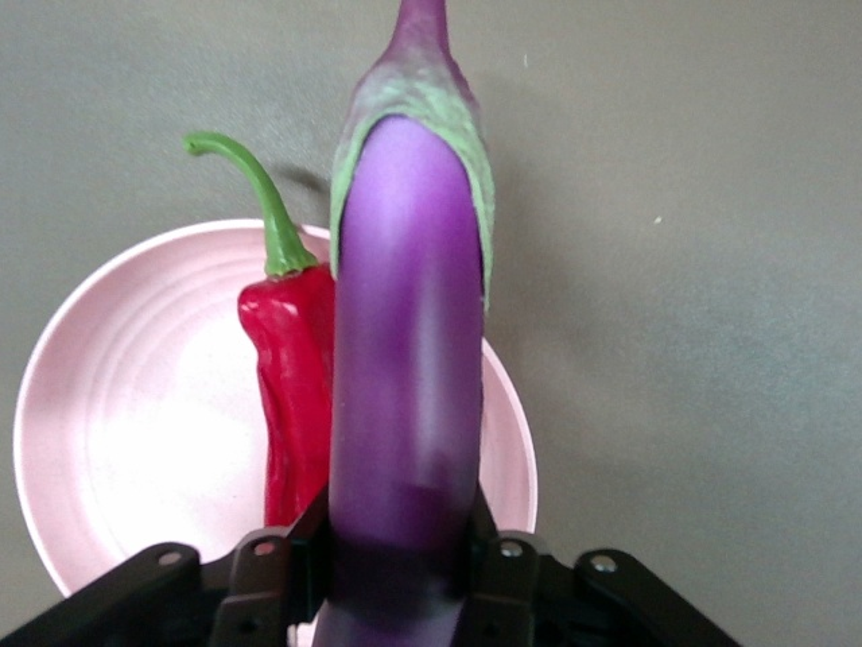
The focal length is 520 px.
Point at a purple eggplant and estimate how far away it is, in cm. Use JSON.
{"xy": [411, 178], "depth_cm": 10.5}
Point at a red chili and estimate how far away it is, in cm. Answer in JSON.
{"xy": [288, 309], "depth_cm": 15.9}
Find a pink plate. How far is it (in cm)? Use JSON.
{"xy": [142, 437], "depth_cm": 21.4}
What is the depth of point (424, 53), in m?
0.109
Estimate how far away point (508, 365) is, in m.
0.206
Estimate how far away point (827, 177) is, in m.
0.186
